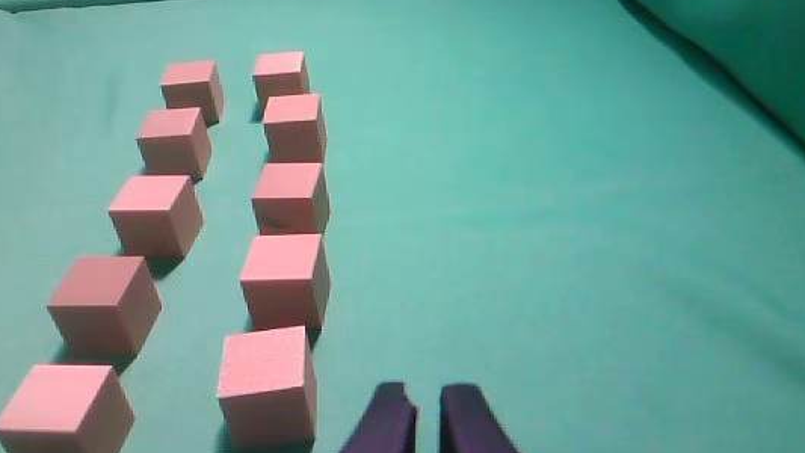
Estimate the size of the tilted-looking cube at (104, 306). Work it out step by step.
Physical span ≈ 4.5 cm
Opposite edges: (47, 306), (160, 306)
Span in the image = 160 - 47 = 113 px
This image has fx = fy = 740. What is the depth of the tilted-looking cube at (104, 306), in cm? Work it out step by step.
Depth = focal length · physical span / span in the image = 740 · 4.5 / 113 = 29.5 cm
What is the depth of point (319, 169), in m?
0.369
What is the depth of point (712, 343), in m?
0.302
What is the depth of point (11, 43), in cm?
58.7
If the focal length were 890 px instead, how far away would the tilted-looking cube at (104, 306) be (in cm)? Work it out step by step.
Depth = focal length · physical span / span in the image = 890 · 4.5 / 113 = 35.4 cm
